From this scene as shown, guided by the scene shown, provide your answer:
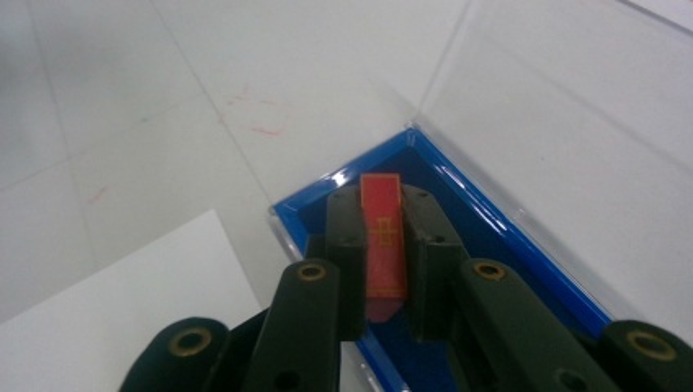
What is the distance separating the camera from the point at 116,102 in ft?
0.782

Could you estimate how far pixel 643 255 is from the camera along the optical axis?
155 mm

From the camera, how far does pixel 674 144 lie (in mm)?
181

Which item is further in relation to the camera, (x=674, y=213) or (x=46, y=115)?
(x=46, y=115)

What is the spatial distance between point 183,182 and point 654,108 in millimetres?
264

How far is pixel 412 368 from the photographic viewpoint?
0.419 feet

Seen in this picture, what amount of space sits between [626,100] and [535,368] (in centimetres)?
21.5

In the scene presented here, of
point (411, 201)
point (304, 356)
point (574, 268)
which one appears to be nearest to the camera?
point (304, 356)

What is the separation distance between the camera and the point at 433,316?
0.251 feet

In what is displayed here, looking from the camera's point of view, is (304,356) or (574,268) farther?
(574,268)

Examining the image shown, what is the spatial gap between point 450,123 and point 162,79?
0.196 m

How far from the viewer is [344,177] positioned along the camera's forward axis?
171 millimetres

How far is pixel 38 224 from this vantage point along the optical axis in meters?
0.195

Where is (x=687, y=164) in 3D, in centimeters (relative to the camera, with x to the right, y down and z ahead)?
(16.9, -1.6, 17.5)

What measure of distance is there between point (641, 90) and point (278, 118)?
0.689ft

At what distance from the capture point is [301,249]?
0.506ft

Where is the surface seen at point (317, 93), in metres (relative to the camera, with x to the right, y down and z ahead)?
(-0.018, -0.064, 0.224)
